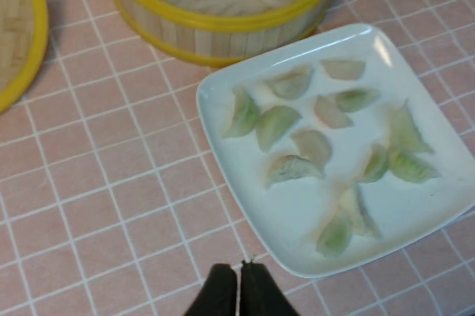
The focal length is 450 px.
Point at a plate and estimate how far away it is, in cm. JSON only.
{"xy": [286, 210], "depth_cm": 42.8}
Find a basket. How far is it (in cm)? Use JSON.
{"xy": [209, 40], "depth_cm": 45.3}
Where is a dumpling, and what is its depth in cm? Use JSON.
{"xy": [289, 85], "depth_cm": 46.0}
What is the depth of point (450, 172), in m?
0.45
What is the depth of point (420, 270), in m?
0.42
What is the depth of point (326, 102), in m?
0.46
